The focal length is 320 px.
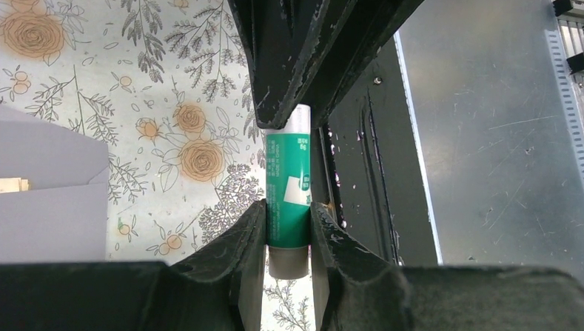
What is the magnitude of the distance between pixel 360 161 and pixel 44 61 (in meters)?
0.315

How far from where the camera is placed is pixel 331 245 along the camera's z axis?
93 millimetres

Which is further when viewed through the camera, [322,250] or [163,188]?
[163,188]

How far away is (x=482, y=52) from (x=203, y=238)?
0.479m

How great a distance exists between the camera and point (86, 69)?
27.7 cm

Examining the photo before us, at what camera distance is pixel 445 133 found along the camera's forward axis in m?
0.423

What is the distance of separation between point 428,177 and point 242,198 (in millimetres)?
237

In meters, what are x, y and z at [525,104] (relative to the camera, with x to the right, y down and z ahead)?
(0.371, -0.097, 0.499)

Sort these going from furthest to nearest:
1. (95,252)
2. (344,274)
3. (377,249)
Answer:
(377,249) → (95,252) → (344,274)

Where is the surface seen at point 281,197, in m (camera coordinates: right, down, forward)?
(-0.004, 0.013, 0.131)

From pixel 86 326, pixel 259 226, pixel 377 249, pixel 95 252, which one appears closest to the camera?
pixel 86 326

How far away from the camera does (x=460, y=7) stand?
1.566 ft

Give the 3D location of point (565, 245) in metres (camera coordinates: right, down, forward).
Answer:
(0.420, 0.123, 0.480)

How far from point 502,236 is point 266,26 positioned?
45.8cm

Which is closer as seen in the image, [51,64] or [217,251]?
[217,251]

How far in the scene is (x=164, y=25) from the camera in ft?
1.016

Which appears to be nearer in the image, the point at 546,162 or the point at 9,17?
the point at 9,17

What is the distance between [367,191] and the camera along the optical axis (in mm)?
362

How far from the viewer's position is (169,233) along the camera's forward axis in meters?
0.280

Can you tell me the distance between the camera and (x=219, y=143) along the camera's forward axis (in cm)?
31.0

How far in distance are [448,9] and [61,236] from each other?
0.547 metres

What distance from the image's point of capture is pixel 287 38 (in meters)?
0.112

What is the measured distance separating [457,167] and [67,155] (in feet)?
1.424
